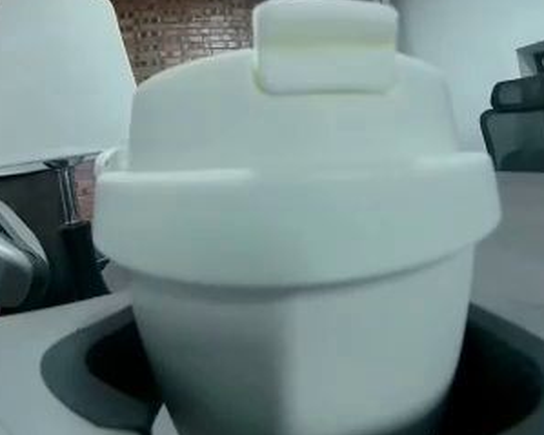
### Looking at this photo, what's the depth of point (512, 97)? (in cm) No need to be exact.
101

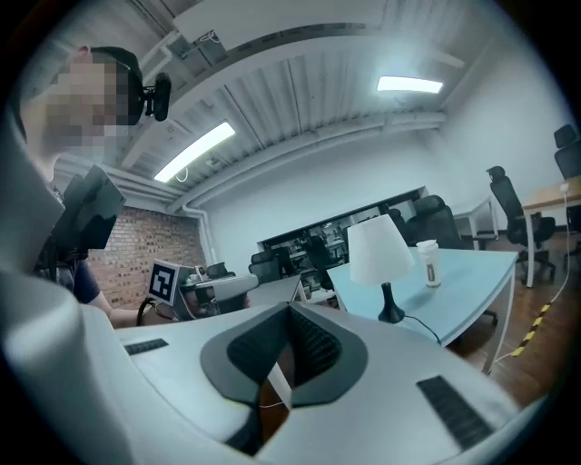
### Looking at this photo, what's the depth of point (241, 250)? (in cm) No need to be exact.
257

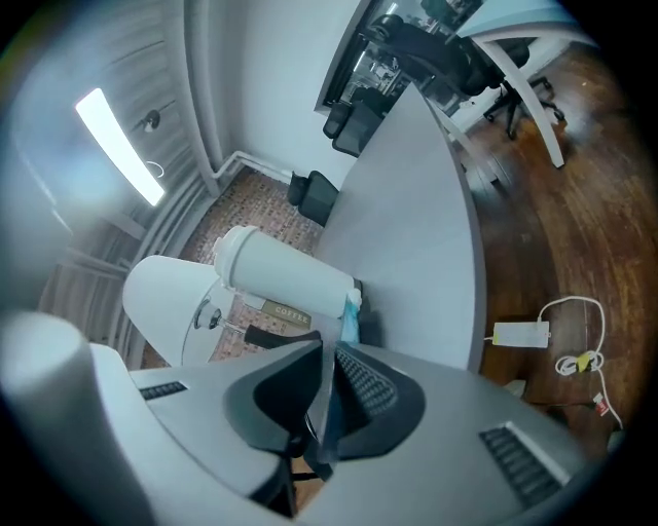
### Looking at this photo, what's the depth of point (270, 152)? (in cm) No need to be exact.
188

